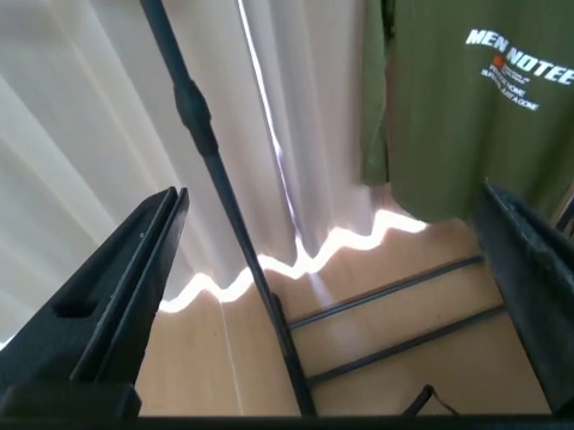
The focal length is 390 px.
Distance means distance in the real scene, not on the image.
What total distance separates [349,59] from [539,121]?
35.7cm

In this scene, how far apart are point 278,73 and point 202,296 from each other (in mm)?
730

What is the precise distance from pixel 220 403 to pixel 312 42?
2.842 ft

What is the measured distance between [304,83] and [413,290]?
680mm

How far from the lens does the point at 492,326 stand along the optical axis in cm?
101.4

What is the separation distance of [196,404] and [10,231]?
594 millimetres

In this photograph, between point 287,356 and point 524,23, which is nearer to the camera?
point 524,23

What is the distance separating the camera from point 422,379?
3.141 feet

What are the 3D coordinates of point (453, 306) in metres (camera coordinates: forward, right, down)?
(1.055, 0.463, 0.253)

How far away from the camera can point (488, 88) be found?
1.569 ft

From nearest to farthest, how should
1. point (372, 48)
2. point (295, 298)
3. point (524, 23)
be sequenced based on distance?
1. point (524, 23)
2. point (372, 48)
3. point (295, 298)

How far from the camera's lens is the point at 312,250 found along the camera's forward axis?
112.7cm

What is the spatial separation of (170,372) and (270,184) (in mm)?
598

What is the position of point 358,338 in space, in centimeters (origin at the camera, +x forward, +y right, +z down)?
(103.7, 19.3, 33.3)

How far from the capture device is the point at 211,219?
913 millimetres

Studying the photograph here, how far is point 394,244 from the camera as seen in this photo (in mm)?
1187

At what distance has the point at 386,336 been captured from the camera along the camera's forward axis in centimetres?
103.1

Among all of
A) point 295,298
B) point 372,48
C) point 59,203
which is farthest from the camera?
point 295,298

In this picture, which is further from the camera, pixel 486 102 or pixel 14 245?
pixel 14 245

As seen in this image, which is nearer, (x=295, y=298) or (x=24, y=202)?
(x=24, y=202)

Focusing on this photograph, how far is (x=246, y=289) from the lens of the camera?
45.50 inches

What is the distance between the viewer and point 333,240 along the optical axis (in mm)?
1157

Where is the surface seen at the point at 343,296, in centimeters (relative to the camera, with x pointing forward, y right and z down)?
(111.2, 16.5, 23.6)
